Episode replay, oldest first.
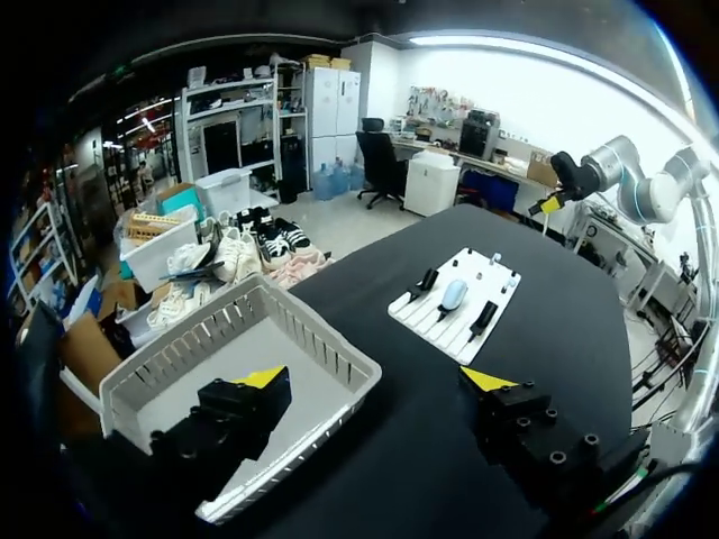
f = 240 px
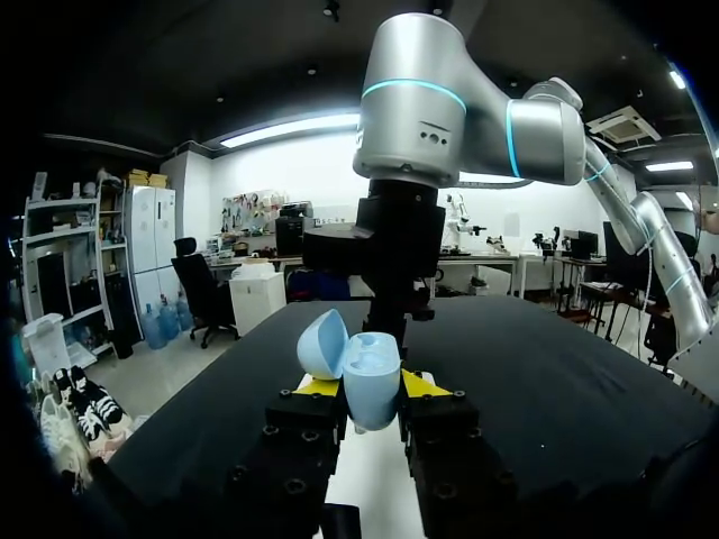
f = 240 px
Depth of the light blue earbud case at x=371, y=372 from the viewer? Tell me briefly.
Roughly 93 millimetres.

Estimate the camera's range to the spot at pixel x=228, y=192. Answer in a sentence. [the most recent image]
It's roughly 2981 millimetres from the lens.

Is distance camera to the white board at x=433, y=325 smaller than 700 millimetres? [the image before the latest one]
Yes

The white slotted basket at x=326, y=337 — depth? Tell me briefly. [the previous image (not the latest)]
Approximately 258 millimetres.

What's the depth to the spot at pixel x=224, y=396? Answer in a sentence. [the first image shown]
I'd estimate 61 millimetres.

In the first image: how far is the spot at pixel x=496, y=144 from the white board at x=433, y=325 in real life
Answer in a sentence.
They're about 3118 millimetres apart.

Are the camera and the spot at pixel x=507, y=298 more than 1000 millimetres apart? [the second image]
No

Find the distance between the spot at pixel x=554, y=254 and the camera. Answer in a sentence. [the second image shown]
I'd say 2384 millimetres.

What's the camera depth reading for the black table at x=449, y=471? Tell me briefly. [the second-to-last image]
About 192 millimetres from the camera.

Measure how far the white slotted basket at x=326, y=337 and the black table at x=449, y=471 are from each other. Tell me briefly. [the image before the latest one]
212 millimetres

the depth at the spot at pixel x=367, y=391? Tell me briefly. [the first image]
Approximately 204 millimetres.

